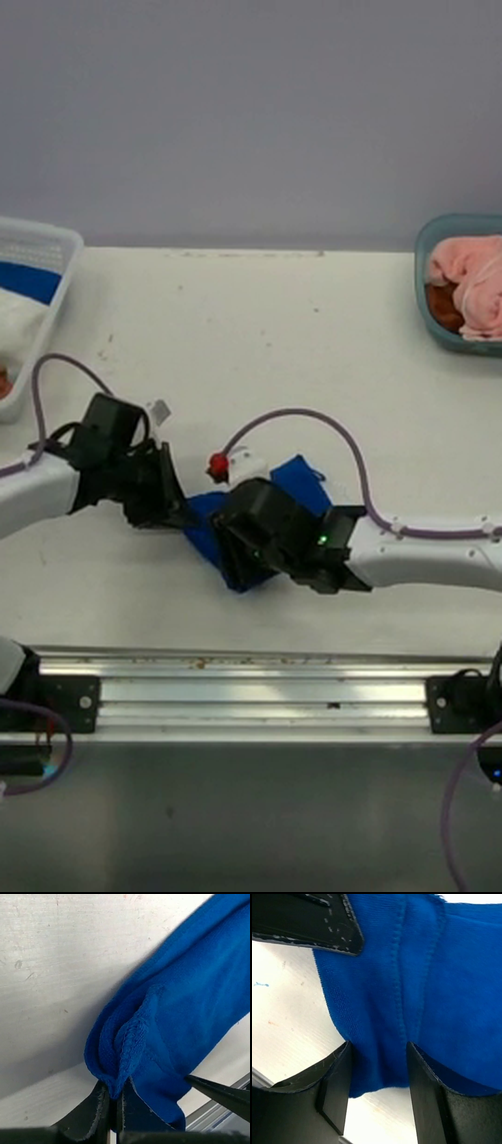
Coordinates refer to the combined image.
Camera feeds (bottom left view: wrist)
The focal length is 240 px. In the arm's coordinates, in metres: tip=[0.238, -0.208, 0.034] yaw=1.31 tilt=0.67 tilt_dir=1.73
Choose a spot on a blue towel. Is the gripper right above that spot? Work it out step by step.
Blue towel: at (201, 990)
Going straight down, the gripper lands at: (97, 1054)
Error right in the image: about 0.092 m
Error up in the image: about 0.027 m
Image right, in the arm's axes = (cos(yaw), sin(yaw)) = (cos(1.31), sin(1.31)) = (0.258, 0.966)
Image up, in the arm's axes = (-sin(yaw), cos(yaw)) = (-0.966, 0.258)
Move = error right * image right + error up * image up = 0.092 * (0.258, 0.966) + 0.027 * (-0.966, 0.258) = (-0.002, 0.096) m
New position = tip + move = (0.238, -0.208) + (-0.002, 0.096) = (0.236, -0.112) m
Distance to move = sqrt((-0.002)^2 + 0.096^2) = 0.096 m
Lined up (within 0.02 m)? 0.096 >= 0.02, so no
